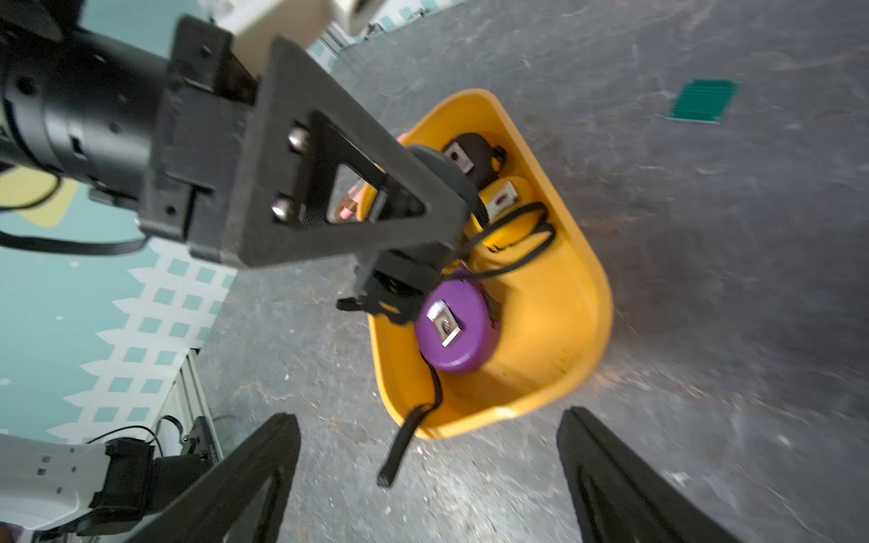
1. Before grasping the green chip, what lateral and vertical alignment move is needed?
Right 19.0 cm, up 8.9 cm
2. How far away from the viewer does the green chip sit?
21.0 cm
